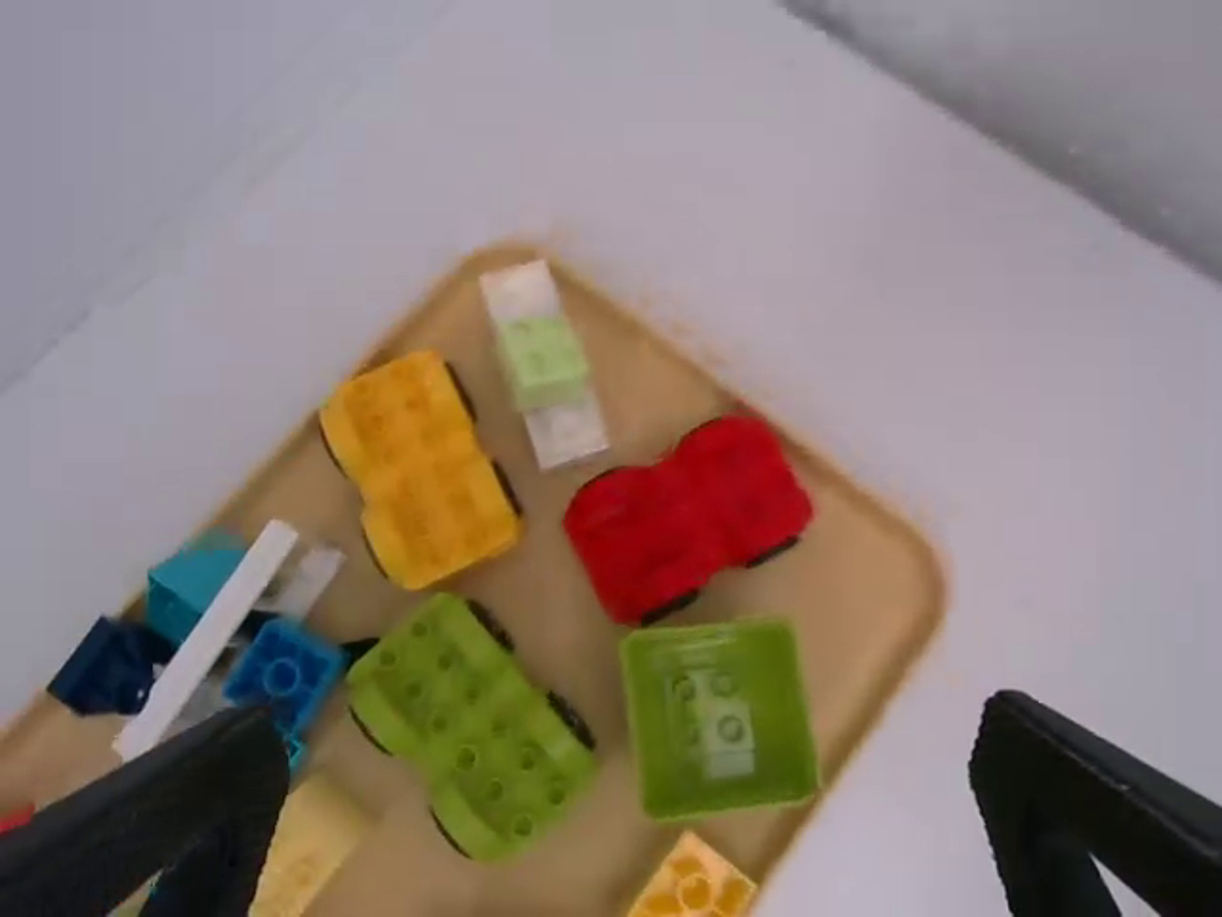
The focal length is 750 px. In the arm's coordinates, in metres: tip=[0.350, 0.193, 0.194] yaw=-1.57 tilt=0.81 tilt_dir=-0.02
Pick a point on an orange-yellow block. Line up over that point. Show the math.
Orange-yellow block: at (692, 885)
Spot straight below the gripper: (622, 737)
Offset right in the picture ≈ 0.026 m
Offset up in the picture ≈ -0.051 m
Picture right, in the arm's axes = (cos(yaw), sin(yaw)) = (cos(-1.57), sin(-1.57)) = (0.001, -1.000)
Picture up, in the arm's axes = (-sin(yaw), cos(yaw)) = (1.000, 0.001)
Move = offset right * picture right + offset up * picture up = 0.026 * (0.001, -1.000) + (-0.051) * (1.000, 0.001) = (-0.051, -0.026) m
Target = tip + move = (0.350, 0.193) + (-0.051, -0.026) = (0.299, 0.167) m
Length of the move = sqrt((-0.051)^2 + (-0.026)^2) = 0.057 m
Already lined up (within 0.02 m)? 0.057 >= 0.02, so no
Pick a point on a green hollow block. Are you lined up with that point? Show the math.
Green hollow block: at (720, 719)
Spot straight below the gripper: (622, 737)
Offset right in the picture ≈ 0.037 m
Offset up in the picture ≈ 0.006 m
Picture right, in the arm's axes = (cos(yaw), sin(yaw)) = (cos(-1.57), sin(-1.57)) = (0.001, -1.000)
Picture up, in the arm's axes = (-sin(yaw), cos(yaw)) = (1.000, 0.001)
Move = offset right * picture right + offset up * picture up = 0.037 * (0.001, -1.000) + 0.006 * (1.000, 0.001) = (0.006, -0.037) m
Target = tip + move = (0.350, 0.193) + (0.006, -0.037) = (0.356, 0.156) m
Length of the move = sqrt(0.006^2 + (-0.037)^2) = 0.037 m
Lined up (within 0.02 m)? 0.037 >= 0.02, so no
